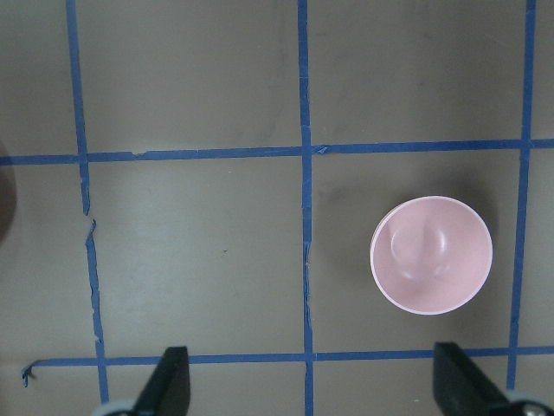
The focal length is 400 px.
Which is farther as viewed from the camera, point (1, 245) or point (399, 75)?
point (1, 245)

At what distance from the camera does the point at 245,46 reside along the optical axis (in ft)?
1.384

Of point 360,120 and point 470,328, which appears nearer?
point 360,120

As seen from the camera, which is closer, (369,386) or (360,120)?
(360,120)

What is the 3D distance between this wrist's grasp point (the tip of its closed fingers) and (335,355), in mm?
336

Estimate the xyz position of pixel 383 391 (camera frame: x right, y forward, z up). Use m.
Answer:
(0.121, 0.477, -0.222)

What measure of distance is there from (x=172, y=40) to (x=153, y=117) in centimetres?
8.3

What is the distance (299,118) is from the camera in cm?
43.3

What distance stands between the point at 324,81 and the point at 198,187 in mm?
178

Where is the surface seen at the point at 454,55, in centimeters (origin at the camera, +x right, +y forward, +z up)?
(18.3, 42.2, 15.9)

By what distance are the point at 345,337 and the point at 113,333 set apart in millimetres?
272

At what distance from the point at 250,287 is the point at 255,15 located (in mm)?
296

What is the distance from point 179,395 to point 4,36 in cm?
45.5

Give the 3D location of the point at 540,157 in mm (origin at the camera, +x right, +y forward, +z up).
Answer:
(283, 437, 53)

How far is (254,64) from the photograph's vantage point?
42.5 centimetres

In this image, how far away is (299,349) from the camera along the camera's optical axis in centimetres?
47.0

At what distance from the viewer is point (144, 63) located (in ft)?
1.393

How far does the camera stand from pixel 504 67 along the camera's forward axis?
1.389 ft

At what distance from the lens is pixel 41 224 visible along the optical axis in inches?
17.70

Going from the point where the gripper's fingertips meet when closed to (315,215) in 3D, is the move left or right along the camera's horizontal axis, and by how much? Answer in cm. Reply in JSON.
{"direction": "right", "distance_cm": 2.6}

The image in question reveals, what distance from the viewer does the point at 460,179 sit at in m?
0.442

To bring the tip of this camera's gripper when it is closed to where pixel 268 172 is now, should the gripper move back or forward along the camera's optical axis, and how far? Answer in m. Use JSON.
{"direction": "forward", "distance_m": 0.281}

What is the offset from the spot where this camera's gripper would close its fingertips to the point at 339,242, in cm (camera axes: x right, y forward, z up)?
(5.4, 29.3, 1.8)

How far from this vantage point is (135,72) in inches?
16.77

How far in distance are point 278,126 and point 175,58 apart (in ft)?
0.428
